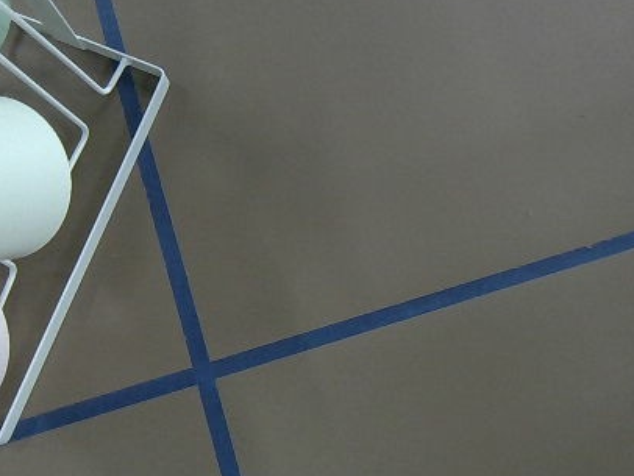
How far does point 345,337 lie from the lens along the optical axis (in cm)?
41.2

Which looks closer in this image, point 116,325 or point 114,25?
point 116,325

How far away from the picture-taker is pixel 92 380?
1.345 feet

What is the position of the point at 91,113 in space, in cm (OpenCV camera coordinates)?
(-13.1, -7.3, 43.7)

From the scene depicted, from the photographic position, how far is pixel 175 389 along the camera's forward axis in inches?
16.08

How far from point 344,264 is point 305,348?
5.3cm

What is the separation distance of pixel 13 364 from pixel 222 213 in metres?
0.140

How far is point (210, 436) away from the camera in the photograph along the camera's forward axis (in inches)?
15.88

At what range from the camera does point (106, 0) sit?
45.1 centimetres

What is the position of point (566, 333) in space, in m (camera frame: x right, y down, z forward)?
(0.144, 0.055, 0.410)

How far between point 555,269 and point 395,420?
12.8cm

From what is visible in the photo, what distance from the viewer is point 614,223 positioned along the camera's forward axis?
16.56 inches

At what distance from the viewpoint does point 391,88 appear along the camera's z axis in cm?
43.8

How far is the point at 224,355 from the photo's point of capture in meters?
0.411

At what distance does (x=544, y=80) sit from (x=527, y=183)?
0.067 metres

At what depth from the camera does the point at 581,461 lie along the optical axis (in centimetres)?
39.7

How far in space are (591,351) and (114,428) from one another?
270mm

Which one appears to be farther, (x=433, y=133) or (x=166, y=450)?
(x=433, y=133)

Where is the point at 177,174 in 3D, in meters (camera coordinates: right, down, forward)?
(-0.081, -0.037, 0.431)

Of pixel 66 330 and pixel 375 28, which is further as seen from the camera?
pixel 375 28

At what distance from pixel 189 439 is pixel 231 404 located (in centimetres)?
2.9
